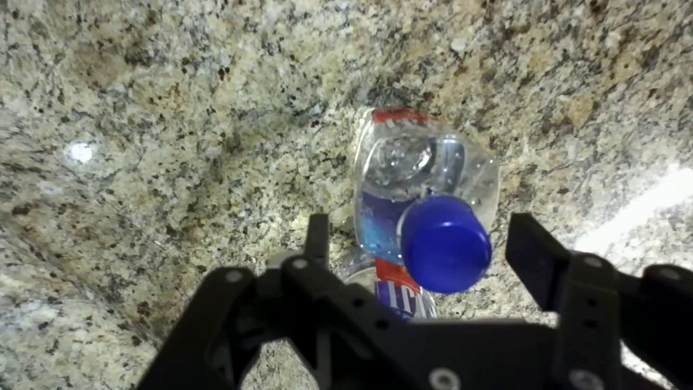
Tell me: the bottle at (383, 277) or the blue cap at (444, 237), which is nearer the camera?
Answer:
blue cap
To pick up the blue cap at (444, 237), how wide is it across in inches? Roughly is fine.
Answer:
1
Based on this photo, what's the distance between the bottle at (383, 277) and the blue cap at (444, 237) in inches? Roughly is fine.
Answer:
5
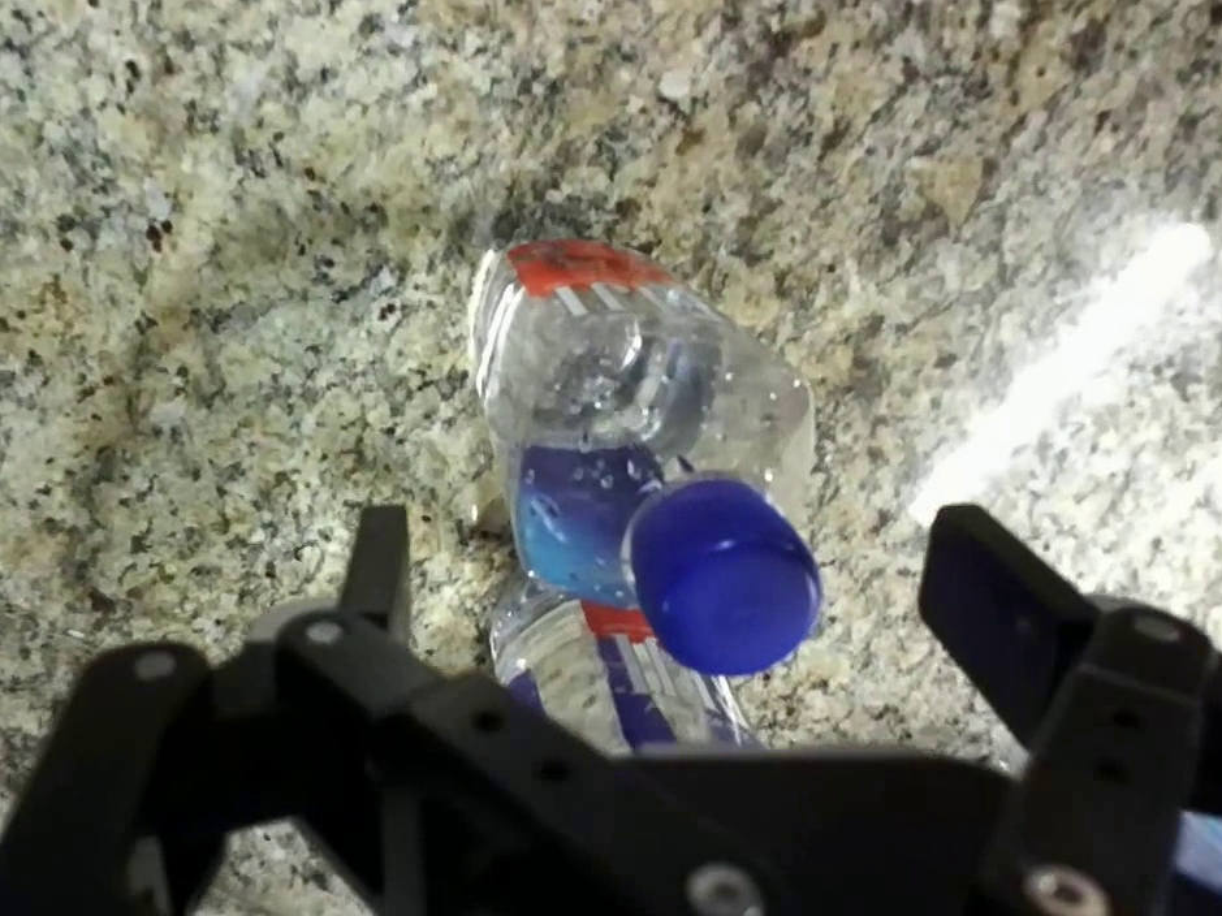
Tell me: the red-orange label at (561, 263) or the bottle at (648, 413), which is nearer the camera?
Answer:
bottle
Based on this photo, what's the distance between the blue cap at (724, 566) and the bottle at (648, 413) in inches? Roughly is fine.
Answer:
2
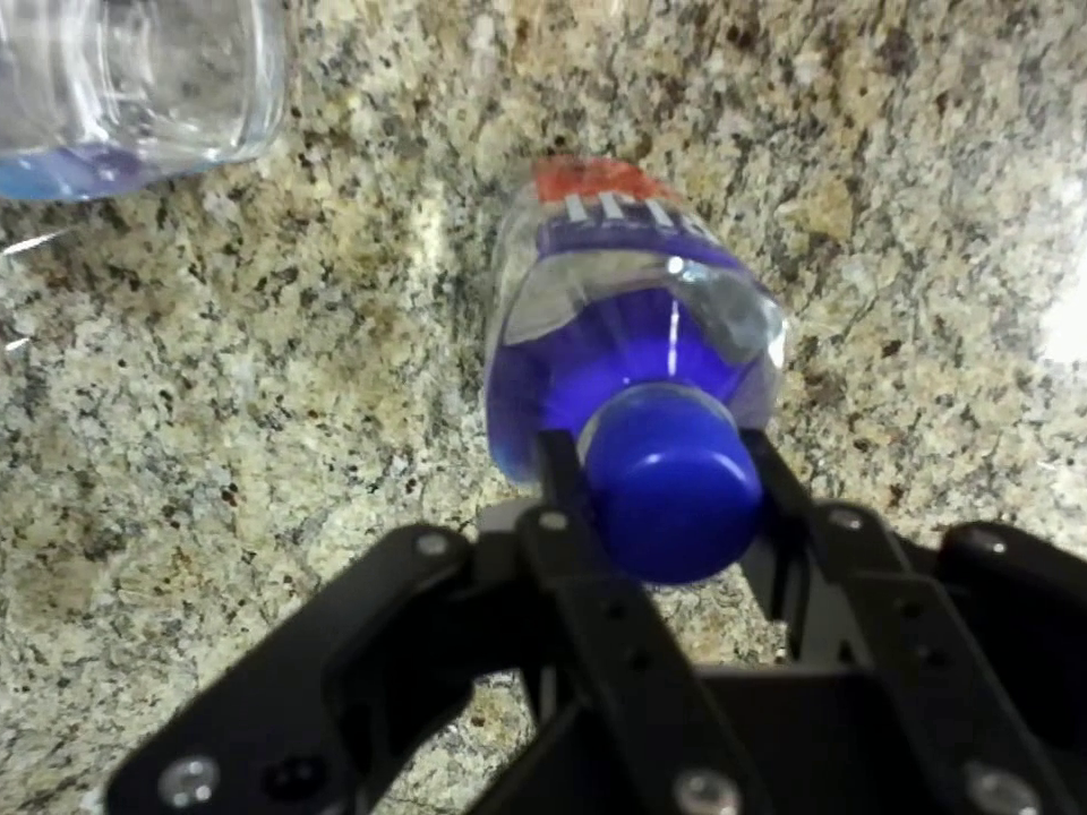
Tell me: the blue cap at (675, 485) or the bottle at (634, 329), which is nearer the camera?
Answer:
blue cap
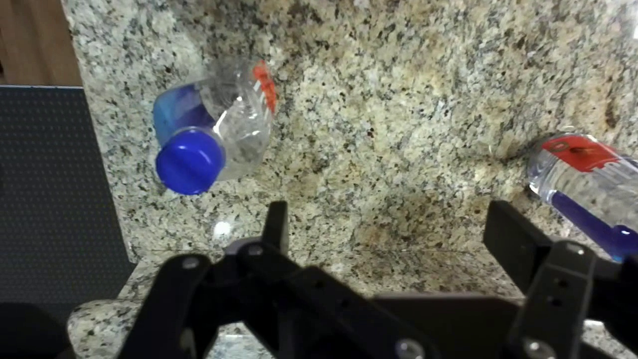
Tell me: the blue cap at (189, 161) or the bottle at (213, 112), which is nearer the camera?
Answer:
blue cap
